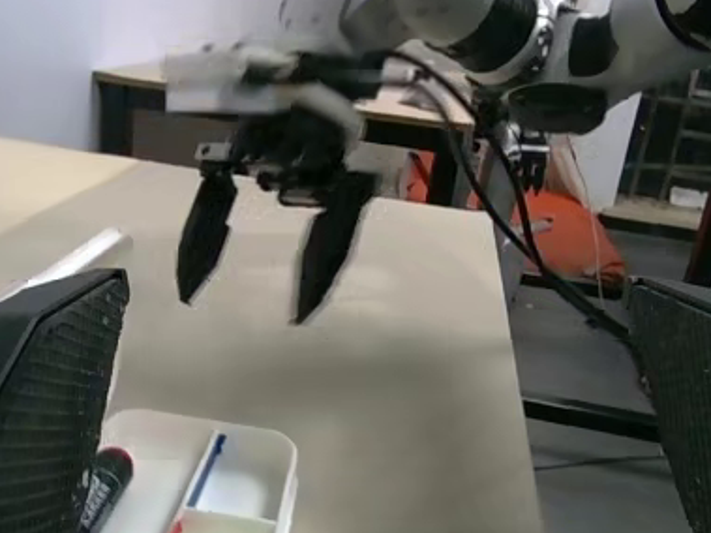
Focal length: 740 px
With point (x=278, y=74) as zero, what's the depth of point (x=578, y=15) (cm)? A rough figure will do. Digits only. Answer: 13
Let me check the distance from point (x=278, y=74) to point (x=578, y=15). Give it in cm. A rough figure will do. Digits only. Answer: 23
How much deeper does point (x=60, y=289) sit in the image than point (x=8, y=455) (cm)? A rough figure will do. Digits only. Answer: 2
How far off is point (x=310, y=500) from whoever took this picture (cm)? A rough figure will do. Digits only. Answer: 33
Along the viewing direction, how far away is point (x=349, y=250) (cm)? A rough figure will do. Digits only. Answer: 38
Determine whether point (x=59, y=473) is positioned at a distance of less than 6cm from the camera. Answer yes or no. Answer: no
